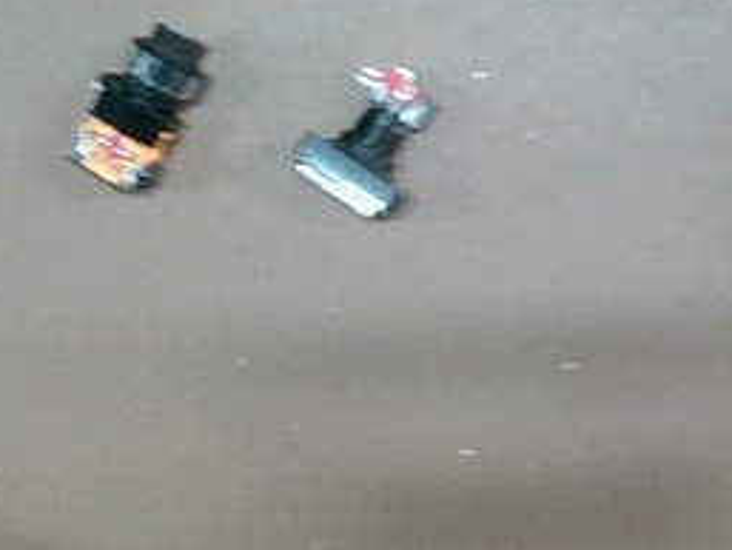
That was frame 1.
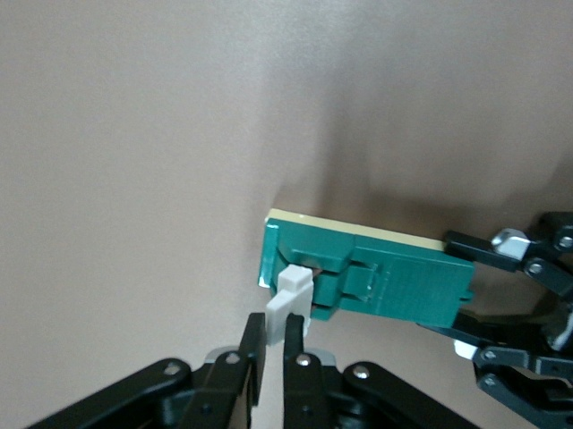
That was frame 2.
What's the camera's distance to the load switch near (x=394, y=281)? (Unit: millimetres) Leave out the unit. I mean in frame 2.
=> 189
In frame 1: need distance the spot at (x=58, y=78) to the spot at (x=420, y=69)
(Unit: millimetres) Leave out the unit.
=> 175
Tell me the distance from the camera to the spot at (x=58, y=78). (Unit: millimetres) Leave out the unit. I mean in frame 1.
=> 549
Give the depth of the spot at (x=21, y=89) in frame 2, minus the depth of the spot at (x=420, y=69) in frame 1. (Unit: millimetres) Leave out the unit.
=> -316
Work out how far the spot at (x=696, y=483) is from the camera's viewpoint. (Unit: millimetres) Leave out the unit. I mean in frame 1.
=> 529
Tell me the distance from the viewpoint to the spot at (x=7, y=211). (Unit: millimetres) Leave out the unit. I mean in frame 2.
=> 238
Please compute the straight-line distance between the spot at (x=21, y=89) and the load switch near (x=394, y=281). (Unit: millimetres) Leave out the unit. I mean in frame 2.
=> 247
